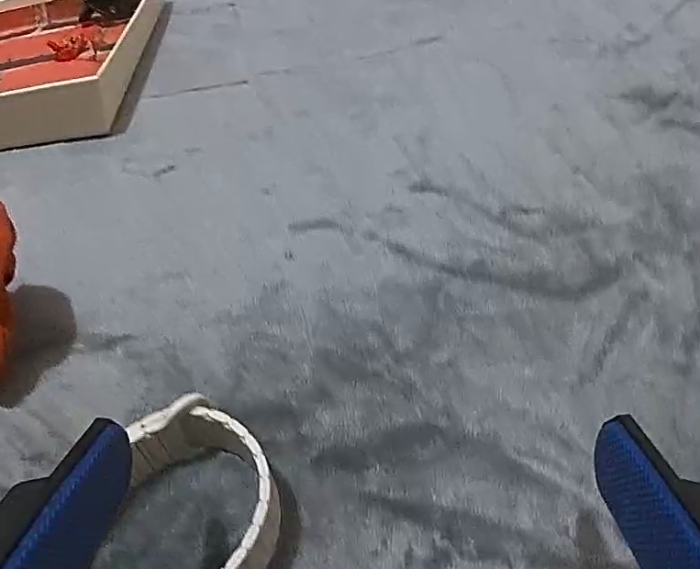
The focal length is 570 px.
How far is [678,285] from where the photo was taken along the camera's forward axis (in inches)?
8.11

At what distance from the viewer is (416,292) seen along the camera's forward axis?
204mm

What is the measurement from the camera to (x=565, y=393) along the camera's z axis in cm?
17.8

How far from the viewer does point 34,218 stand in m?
0.230

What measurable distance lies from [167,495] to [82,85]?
0.212 metres

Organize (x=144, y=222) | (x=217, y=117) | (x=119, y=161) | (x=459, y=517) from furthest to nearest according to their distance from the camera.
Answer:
(x=217, y=117), (x=119, y=161), (x=144, y=222), (x=459, y=517)

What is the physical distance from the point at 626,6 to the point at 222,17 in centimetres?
31.7

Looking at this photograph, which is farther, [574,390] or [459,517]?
[574,390]

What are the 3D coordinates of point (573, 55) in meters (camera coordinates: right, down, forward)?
(0.143, -0.146, 0.323)

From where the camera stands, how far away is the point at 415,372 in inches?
7.22

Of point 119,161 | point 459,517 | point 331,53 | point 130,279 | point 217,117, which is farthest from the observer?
point 331,53

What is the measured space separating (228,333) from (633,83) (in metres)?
0.269

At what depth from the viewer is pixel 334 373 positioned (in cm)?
18.1

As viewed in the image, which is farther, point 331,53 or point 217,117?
point 331,53

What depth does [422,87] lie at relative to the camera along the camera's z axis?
0.310 m

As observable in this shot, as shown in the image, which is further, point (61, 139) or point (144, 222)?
point (61, 139)

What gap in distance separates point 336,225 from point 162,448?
4.47 inches

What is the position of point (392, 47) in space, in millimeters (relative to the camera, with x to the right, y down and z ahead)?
(28, -158, 355)

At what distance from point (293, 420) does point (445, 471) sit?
0.159ft

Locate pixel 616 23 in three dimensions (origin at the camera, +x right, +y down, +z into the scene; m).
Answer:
(0.188, -0.183, 0.338)

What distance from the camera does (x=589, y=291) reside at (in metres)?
0.206

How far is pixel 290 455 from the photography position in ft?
0.536

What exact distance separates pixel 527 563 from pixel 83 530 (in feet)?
0.378
